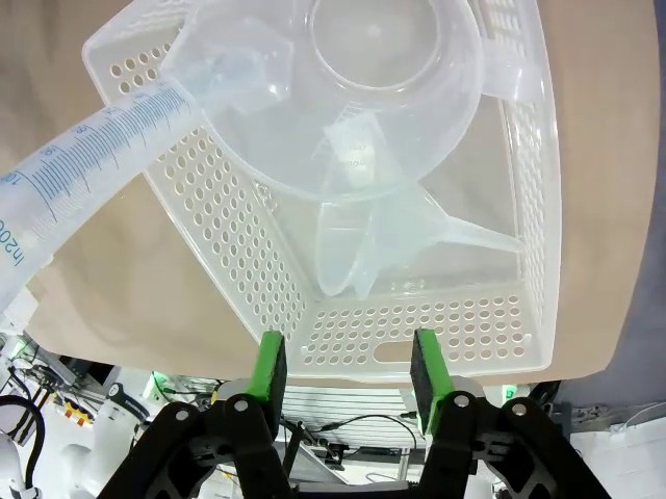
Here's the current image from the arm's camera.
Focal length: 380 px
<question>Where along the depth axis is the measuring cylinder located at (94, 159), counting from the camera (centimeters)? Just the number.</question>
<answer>10.2</answer>
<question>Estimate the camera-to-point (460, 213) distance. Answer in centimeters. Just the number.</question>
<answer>25.7</answer>
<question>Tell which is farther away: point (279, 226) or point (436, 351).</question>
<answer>point (279, 226)</answer>
